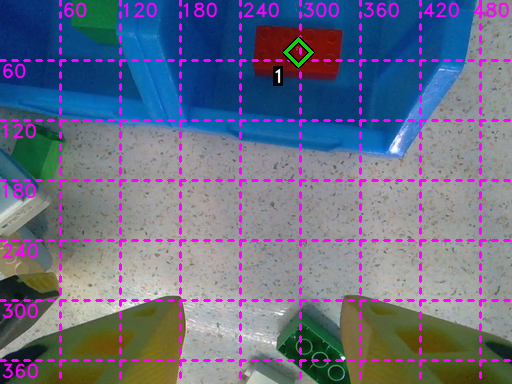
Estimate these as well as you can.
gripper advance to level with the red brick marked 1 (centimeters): 18.4
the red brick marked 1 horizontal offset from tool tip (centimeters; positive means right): +2.8
